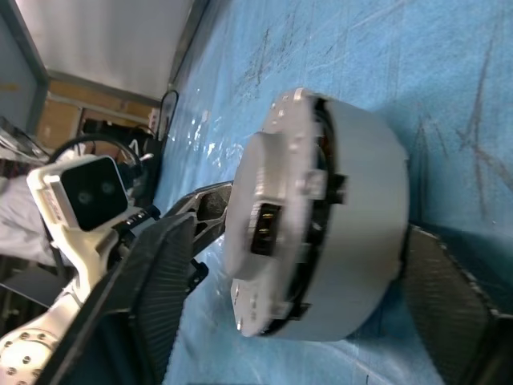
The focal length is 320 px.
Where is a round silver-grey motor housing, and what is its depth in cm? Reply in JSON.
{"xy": [319, 204], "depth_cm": 8.2}
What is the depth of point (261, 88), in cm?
27.1
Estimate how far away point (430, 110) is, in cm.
10.9
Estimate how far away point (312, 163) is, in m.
0.084
